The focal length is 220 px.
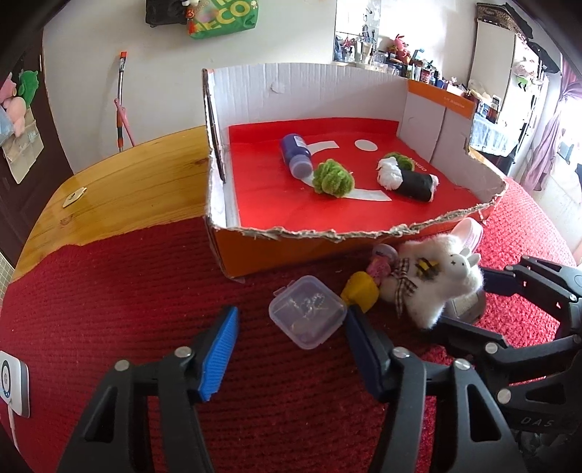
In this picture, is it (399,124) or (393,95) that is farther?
(399,124)

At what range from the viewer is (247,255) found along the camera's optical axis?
0.388ft

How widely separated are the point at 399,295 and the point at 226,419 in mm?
114

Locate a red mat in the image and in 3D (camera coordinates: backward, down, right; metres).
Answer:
(127, 291), at (-0.129, 0.029, -0.119)

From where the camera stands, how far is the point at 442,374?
0.198 feet

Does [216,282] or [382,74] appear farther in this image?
[382,74]

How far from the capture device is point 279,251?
0.118 metres

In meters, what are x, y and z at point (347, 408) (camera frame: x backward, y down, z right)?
(-0.090, 0.080, 0.029)

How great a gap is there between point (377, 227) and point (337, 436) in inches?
5.65

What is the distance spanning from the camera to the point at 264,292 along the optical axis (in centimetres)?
13.3

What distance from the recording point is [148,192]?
0.211 metres

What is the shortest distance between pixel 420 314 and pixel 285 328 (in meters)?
0.073

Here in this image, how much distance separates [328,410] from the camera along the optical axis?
90mm

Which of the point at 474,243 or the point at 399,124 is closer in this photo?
the point at 474,243

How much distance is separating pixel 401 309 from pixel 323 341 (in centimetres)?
4.7

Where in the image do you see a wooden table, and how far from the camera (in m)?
(127, 178), 0.238 m

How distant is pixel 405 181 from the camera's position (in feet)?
0.605

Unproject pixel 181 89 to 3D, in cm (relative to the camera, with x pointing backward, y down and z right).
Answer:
(-85.6, -86.6, -58.8)

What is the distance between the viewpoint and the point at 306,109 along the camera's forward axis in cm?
24.8
